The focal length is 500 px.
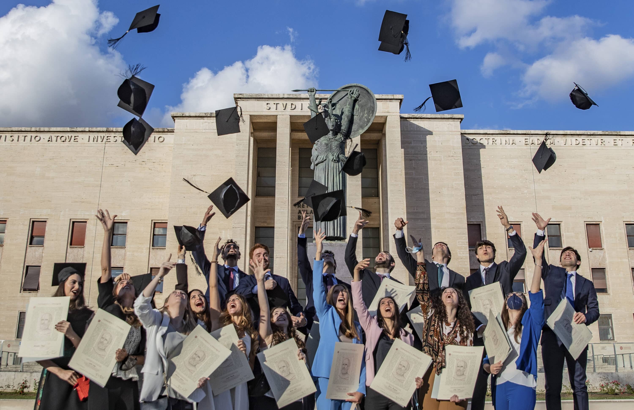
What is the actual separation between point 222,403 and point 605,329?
74.2 feet

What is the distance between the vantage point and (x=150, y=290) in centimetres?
457

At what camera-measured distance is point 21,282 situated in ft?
76.1

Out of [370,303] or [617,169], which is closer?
[370,303]

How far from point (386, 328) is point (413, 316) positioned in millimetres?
726

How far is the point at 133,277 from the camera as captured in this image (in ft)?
21.3

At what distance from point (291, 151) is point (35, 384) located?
15.4 meters

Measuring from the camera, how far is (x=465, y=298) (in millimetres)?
5668

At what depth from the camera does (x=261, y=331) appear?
16.6 feet

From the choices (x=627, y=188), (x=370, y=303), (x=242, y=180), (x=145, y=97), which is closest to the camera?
(x=370, y=303)

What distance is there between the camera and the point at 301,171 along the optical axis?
24.2 m

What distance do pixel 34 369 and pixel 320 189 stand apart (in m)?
8.75

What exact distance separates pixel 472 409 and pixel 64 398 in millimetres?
4031

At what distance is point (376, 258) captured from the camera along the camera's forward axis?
20.7ft

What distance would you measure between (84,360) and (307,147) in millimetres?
20576

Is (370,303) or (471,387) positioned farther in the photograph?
(370,303)

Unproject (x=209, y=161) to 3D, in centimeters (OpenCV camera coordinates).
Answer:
(-494, -201, 2298)

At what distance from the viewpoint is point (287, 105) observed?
21.9m

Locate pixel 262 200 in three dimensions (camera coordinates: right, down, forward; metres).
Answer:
(-2.56, -0.23, 23.44)

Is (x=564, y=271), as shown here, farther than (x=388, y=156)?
No

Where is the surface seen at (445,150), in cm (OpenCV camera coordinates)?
(597, -253, 2325)

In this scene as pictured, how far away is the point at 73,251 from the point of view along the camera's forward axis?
23.7 m

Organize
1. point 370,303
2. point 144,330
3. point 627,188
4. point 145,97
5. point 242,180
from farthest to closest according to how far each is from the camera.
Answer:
point 627,188
point 242,180
point 145,97
point 370,303
point 144,330
